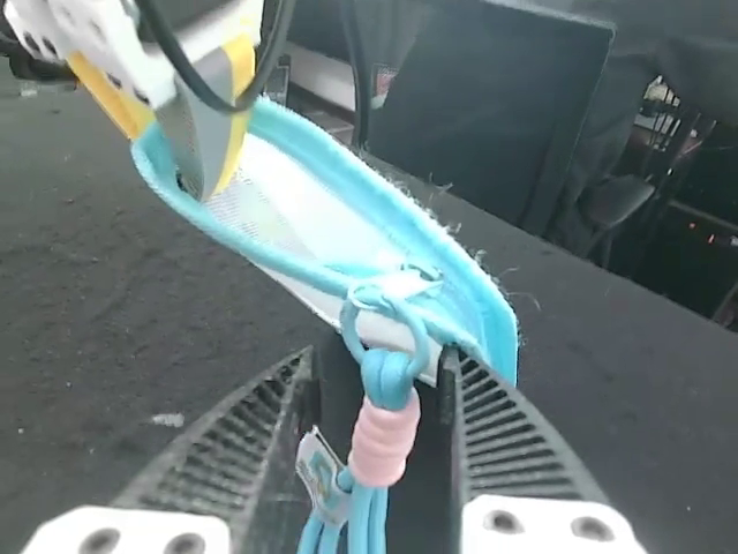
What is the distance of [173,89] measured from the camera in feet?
0.451

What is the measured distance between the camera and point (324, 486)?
141mm

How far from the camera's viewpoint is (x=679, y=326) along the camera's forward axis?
1.283 ft

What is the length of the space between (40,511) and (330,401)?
13.9 centimetres

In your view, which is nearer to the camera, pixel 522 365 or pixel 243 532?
pixel 243 532

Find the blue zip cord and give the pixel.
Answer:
(383, 443)

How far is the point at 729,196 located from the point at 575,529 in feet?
4.966

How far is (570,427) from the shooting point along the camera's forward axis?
29.8 cm

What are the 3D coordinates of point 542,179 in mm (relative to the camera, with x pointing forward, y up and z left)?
(691, 122, -238)

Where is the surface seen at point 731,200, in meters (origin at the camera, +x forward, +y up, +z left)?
(1.293, 0.178, -0.913)

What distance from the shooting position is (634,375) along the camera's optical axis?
340 millimetres

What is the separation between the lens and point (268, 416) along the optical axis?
0.344ft

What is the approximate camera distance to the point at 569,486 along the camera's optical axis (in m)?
0.085

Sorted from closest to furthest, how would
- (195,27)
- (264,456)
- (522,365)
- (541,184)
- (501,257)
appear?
(264,456), (195,27), (522,365), (501,257), (541,184)

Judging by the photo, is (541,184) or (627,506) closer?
(627,506)

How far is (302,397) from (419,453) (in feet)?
0.539

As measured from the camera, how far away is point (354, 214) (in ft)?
0.485

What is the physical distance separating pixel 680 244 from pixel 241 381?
138.6cm

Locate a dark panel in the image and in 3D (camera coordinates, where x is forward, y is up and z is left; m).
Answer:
[506, 105], at (0.682, 0.217, -0.188)
